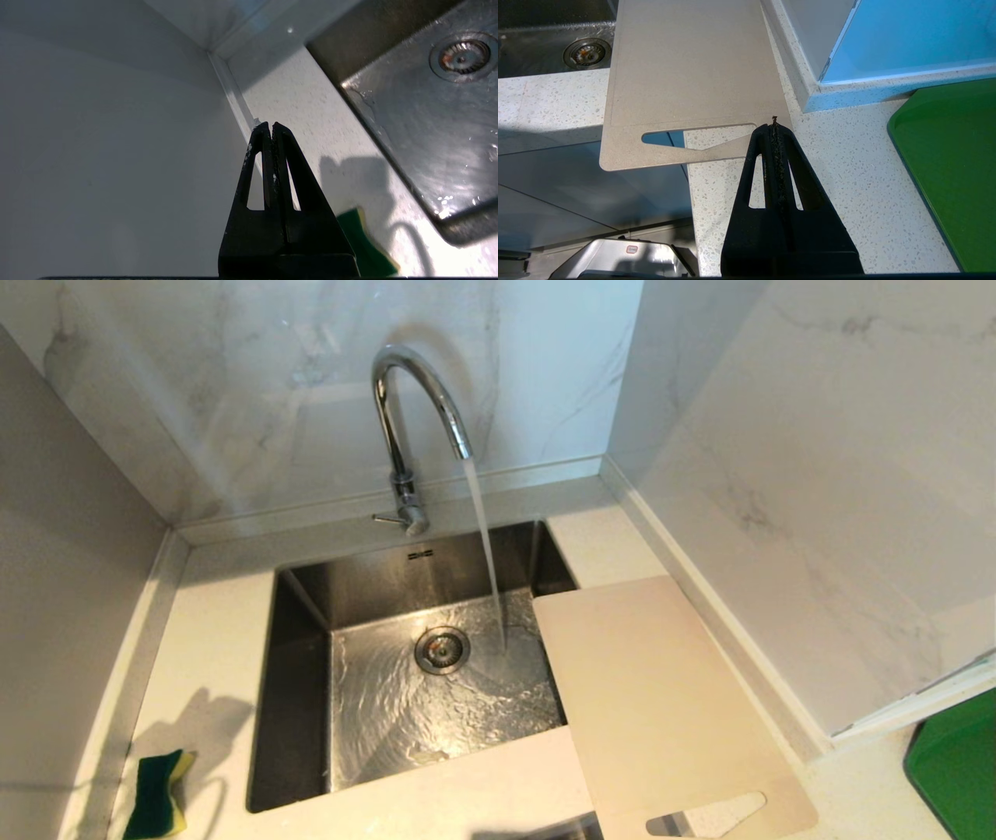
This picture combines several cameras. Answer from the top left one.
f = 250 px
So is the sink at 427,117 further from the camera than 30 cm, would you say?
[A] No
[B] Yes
B
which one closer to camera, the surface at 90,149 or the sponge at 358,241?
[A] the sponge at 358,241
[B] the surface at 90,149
B
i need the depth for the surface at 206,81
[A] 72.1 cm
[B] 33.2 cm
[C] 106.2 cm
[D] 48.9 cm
D
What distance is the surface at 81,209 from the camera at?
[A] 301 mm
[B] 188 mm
B
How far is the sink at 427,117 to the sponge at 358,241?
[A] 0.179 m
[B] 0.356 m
B
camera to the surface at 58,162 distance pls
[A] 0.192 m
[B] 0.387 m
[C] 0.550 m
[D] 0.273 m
A
